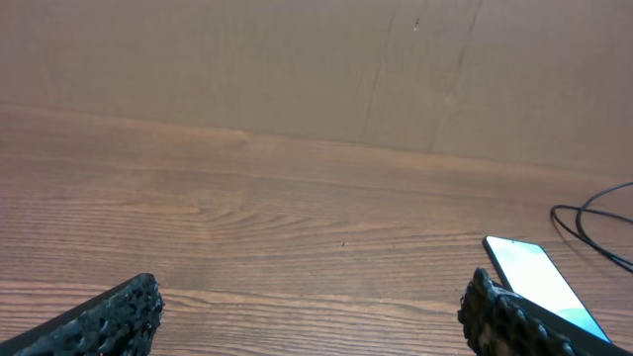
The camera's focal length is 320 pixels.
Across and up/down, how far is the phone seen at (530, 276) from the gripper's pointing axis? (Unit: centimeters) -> To line the gripper up with the phone seen at (530, 276) in its own frame, it should move 24.2 centimeters to the right and 18.7 centimeters down.
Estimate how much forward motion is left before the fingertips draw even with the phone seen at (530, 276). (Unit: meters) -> Along the tool axis, the phone seen at (530, 276) sits beyond the tool tip by 0.206 meters.
